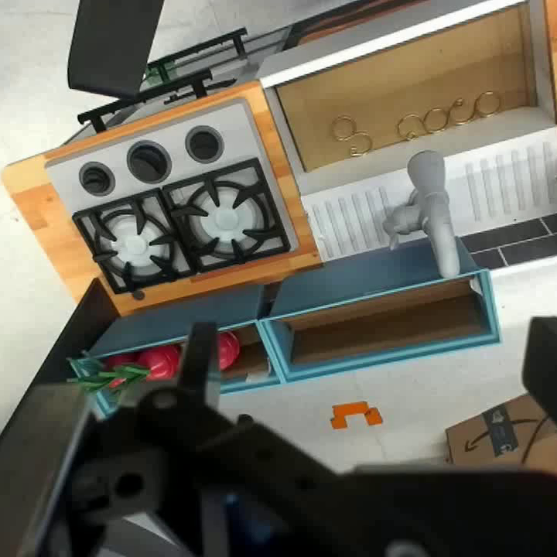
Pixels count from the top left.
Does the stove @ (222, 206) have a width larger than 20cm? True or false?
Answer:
false
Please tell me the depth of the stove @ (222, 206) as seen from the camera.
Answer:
Close to 79.1cm.
